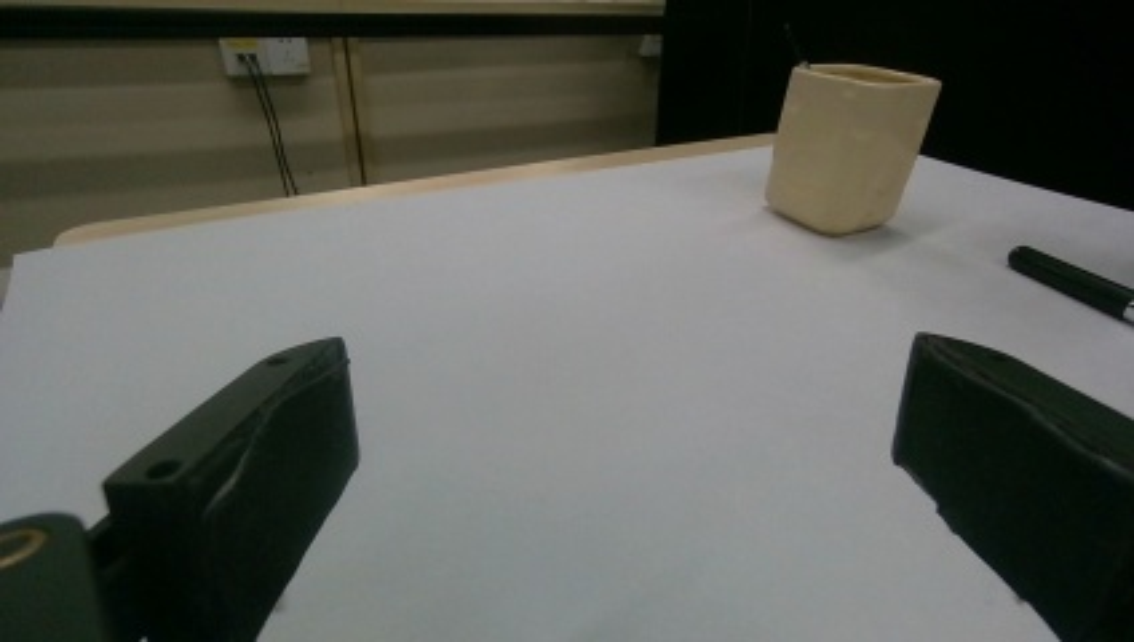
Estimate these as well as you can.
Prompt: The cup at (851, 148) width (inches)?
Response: 3.9 inches

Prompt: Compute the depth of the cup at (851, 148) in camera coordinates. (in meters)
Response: 0.395 meters

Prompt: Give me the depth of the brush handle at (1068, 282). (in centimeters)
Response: 36.7 centimeters

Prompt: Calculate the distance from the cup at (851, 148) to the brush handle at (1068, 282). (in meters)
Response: 0.159 meters

